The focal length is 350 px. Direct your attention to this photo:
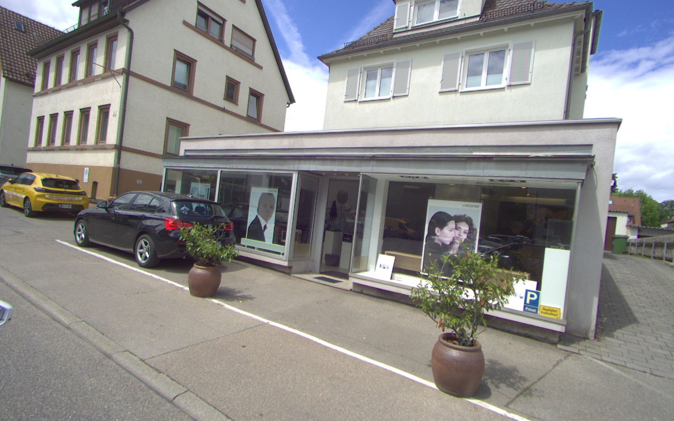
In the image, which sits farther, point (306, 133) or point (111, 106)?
point (111, 106)

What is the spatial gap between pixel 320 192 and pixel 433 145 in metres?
2.77

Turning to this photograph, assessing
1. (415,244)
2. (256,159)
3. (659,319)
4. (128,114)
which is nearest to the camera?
(659,319)

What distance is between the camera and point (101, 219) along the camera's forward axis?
7522 mm

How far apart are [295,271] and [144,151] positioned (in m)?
10.5

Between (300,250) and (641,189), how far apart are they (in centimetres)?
9620

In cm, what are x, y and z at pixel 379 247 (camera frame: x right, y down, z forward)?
(85, 54, 713)

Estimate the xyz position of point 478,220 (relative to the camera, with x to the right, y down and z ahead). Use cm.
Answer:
(228, 0, 564)

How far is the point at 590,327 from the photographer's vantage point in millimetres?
5002

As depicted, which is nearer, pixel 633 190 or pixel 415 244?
pixel 415 244

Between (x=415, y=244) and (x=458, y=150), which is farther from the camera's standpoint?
(x=415, y=244)

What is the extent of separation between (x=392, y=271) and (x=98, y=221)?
252 inches

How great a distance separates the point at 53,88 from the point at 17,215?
8.88m

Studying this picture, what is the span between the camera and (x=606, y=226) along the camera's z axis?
499cm

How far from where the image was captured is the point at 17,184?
12474 mm

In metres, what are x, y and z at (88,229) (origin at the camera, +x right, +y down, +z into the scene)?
(-5.63, 0.22, 7.79)

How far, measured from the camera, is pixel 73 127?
15.8m

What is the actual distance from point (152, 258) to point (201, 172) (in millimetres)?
5190

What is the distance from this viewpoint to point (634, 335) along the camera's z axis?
5194mm

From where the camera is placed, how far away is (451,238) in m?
5.85

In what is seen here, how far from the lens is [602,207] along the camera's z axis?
5037 mm

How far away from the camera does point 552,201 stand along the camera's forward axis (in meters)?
10.2

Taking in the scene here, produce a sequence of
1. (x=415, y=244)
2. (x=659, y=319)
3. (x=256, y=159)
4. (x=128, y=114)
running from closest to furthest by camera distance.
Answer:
(x=659, y=319) < (x=256, y=159) < (x=415, y=244) < (x=128, y=114)
